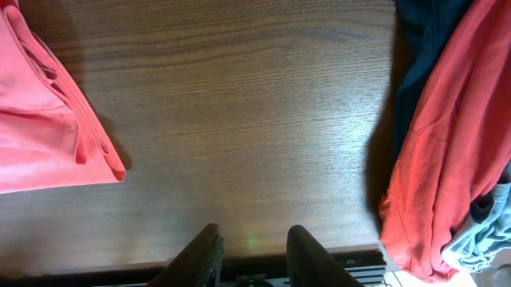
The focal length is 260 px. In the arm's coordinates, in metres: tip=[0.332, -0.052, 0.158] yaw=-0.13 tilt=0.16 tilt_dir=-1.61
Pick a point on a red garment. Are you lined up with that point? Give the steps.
Red garment: pixel (455, 155)
Where the gripper would land: (251, 78)
Gap right in the image ~ 0.179 m
Gap up in the image ~ -0.052 m
Image right, in the arm's axes = (cos(yaw), sin(yaw)) = (cos(-0.13), sin(-0.13)) = (0.992, -0.130)
Image up, in the arm's axes = (-sin(yaw), cos(yaw)) = (0.130, 0.992)
Move = gap right * image right + gap up * image up = 0.179 * (0.992, -0.130) + (-0.052) * (0.130, 0.992) = (0.171, -0.075) m
Goal = tip + move = (0.332, -0.052) + (0.171, -0.075) = (0.503, -0.127) m
Length of the move = sqrt(0.171**2 + (-0.075)**2) = 0.187 m
Lined up (within 0.02 m)? 0.187 >= 0.02, so no
